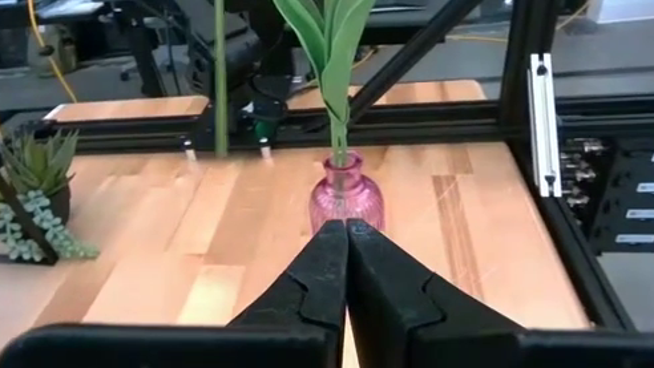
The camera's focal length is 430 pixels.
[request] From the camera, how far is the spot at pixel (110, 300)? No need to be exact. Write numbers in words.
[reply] four hundred millimetres
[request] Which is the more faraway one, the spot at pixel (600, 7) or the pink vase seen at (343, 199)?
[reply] the spot at pixel (600, 7)
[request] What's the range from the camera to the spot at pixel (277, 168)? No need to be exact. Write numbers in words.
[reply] five hundred forty-nine millimetres
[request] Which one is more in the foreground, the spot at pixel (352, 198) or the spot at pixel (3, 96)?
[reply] the spot at pixel (352, 198)
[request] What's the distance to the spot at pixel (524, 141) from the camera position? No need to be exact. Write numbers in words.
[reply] five hundred thirty-six millimetres
